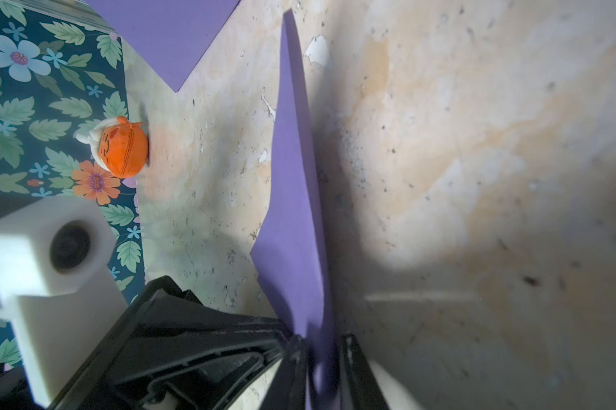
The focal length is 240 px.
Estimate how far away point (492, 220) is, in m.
0.07
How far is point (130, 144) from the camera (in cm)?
38.9
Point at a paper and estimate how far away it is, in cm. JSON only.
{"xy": [282, 277], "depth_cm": 11.9}
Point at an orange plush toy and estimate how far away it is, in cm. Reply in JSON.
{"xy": [116, 140], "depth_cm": 38.2}
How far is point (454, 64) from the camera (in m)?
0.07
